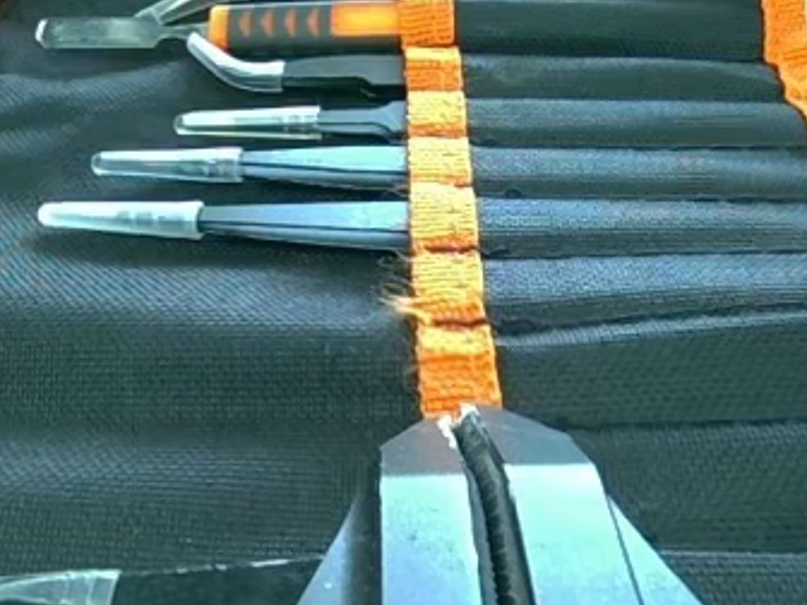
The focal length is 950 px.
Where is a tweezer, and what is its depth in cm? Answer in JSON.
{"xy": [356, 166], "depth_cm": 15.6}
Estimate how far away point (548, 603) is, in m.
0.066
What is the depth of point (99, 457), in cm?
12.2
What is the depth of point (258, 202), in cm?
15.6
